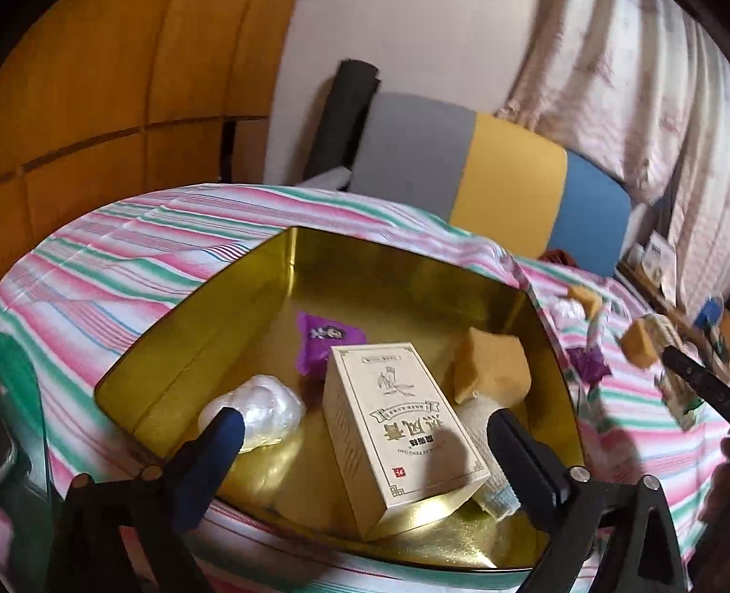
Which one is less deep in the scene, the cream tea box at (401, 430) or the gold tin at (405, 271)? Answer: The cream tea box
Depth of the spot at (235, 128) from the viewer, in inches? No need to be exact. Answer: Approx. 35 inches
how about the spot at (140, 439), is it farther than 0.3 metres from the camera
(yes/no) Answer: No
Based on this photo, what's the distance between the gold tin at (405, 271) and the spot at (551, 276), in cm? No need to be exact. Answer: Approx. 34 centimetres
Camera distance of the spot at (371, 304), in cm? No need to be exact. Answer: Approx. 30 centimetres
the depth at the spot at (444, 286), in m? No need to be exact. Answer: Approx. 0.32 metres
